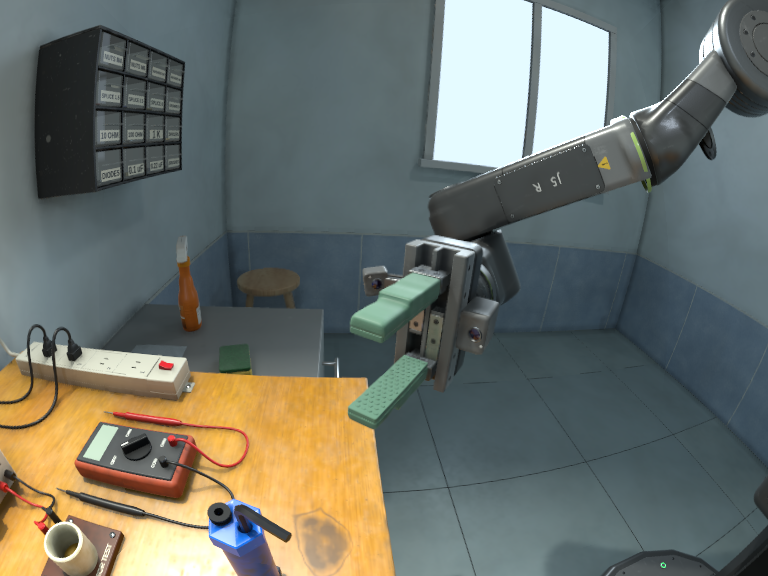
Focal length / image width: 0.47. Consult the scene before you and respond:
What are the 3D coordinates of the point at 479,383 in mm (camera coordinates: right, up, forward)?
(469, -469, 1702)

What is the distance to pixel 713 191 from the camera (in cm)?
142.1

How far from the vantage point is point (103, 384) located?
0.36 metres

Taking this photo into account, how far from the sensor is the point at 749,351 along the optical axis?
1.18m

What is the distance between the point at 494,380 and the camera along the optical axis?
1.73 m

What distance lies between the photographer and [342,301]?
6.560 feet

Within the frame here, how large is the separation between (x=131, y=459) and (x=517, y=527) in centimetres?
113.8

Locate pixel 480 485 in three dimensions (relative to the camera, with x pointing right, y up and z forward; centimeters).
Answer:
(34.0, -69.6, 112.0)

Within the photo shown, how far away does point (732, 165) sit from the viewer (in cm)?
125.4

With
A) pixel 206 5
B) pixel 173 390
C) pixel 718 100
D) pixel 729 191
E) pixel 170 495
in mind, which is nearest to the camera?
pixel 718 100

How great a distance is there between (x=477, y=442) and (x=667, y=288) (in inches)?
64.84

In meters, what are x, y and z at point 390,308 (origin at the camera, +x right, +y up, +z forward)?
(0.004, -0.011, 0.196)

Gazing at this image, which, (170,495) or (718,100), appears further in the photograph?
(170,495)

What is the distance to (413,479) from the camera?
1144 mm

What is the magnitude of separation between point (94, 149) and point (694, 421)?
250.0 centimetres

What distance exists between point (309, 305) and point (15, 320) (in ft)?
5.25

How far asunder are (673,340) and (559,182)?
89.09 inches

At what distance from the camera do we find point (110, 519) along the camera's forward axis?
213mm

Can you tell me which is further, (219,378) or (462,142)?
(462,142)

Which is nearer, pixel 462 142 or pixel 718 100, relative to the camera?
pixel 718 100

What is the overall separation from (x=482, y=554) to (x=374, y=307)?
107.3 cm

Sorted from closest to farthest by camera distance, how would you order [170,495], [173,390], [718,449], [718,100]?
1. [718,100]
2. [170,495]
3. [173,390]
4. [718,449]

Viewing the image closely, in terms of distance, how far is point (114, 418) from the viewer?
1.080ft
